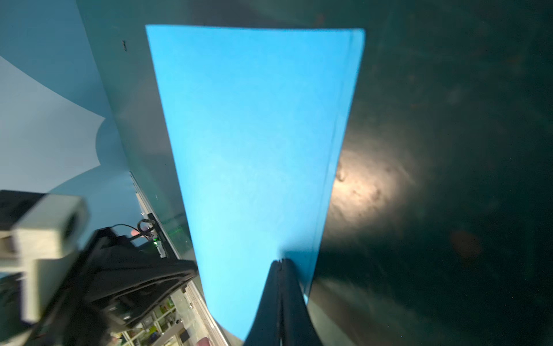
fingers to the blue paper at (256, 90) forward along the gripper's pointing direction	0.6 cm
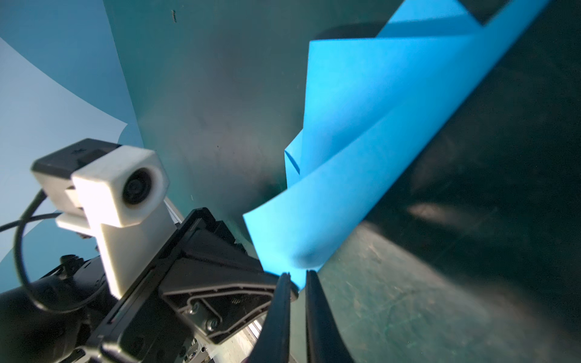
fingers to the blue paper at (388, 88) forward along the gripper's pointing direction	1.8 cm
